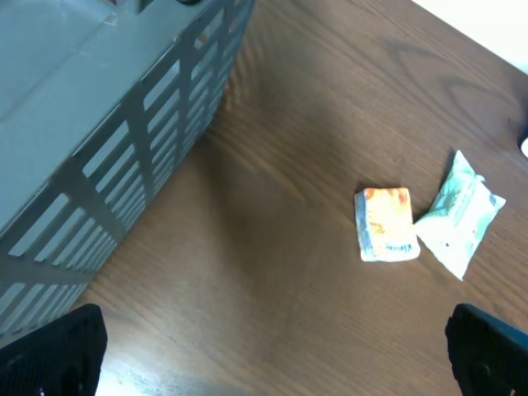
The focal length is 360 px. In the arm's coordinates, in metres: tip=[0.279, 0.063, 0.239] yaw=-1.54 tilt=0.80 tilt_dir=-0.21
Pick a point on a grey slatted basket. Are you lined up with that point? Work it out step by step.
Grey slatted basket: pixel (18, 286)
Going straight down, the gripper lands at: (206, 318)
Error right in the picture ~ -0.093 m
Error up in the picture ~ 0.013 m
Picture right, in the arm's axes = (cos(yaw), sin(yaw)) = (cos(-1.54), sin(-1.54)) = (0.031, -1.000)
Picture up, in the arm's axes = (-sin(yaw), cos(yaw)) = (1.000, 0.031)
Move = error right * picture right + error up * picture up = -0.093 * (0.031, -1.000) + 0.013 * (1.000, 0.031) = (0.010, 0.093) m
New position = tip + move = (0.279, 0.063) + (0.010, 0.093) = (0.289, 0.156) m
Length of the move = sqrt(0.010**2 + 0.093**2) = 0.094 m
Lined up (within 0.02 m)? 0.094 >= 0.02, so no
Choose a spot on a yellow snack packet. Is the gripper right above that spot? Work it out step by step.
Yellow snack packet: pixel (384, 209)
Going straight down, the gripper lands at: (206, 318)
Error right in the picture ~ 0.172 m
Error up in the picture ~ 0.108 m
Picture right, in the arm's axes = (cos(yaw), sin(yaw)) = (cos(-1.54), sin(-1.54)) = (0.031, -1.000)
Picture up, in the arm's axes = (-sin(yaw), cos(yaw)) = (1.000, 0.031)
Move = error right * picture right + error up * picture up = 0.172 * (0.031, -1.000) + 0.108 * (1.000, 0.031) = (0.113, -0.169) m
New position = tip + move = (0.279, 0.063) + (0.113, -0.169) = (0.392, -0.106) m
Length of the move = sqrt(0.113**2 + (-0.169)**2) = 0.203 m
Lined up (within 0.02 m)? 0.203 >= 0.02, so no
